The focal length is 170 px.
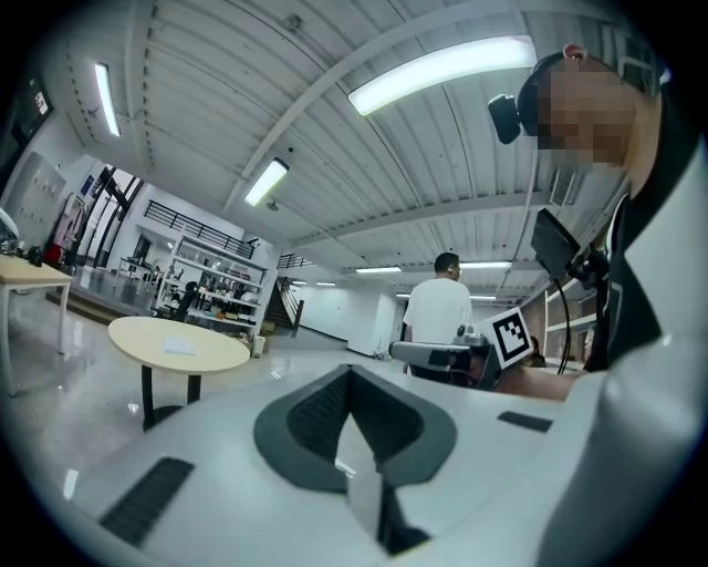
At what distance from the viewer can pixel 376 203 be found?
2.295 m

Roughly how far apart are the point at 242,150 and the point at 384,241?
9.375ft

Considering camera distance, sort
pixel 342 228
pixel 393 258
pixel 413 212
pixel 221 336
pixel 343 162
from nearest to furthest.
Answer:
pixel 221 336 → pixel 343 162 → pixel 413 212 → pixel 342 228 → pixel 393 258

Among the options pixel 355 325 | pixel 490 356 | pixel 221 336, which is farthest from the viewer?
pixel 355 325

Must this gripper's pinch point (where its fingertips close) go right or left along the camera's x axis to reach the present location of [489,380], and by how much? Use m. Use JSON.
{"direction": "right", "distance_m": 0.157}

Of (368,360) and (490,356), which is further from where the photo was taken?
(368,360)

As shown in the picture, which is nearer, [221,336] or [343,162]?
[221,336]

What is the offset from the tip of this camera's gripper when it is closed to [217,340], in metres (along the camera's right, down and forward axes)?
(-1.077, 0.404, 0.977)

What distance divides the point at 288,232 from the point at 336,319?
139.93 inches

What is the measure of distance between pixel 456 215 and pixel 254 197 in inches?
107.92

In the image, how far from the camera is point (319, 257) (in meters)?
4.833

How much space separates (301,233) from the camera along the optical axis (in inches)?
146.45

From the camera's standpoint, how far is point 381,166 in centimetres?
165.1

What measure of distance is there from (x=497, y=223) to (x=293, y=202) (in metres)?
3.245

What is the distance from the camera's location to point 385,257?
4.092 meters

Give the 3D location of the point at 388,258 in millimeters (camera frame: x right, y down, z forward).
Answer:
(953, -631, 4129)

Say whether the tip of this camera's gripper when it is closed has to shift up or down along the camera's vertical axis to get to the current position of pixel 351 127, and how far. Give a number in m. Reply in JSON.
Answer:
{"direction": "up", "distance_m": 1.535}

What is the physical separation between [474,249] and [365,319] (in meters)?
3.794

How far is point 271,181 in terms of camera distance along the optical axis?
1665 mm

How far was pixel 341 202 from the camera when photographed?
2.413 m

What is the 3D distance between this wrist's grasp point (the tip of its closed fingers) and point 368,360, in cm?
544.8

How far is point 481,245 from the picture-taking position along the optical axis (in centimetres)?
255.2

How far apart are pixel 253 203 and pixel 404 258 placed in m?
3.306

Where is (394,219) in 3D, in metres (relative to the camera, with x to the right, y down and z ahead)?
(0.653, -0.963, 2.387)

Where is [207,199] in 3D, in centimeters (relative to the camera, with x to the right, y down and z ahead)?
(-296.7, -173.0, 259.7)

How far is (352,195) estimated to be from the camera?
2226 mm

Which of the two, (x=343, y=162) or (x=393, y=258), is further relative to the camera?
(x=393, y=258)
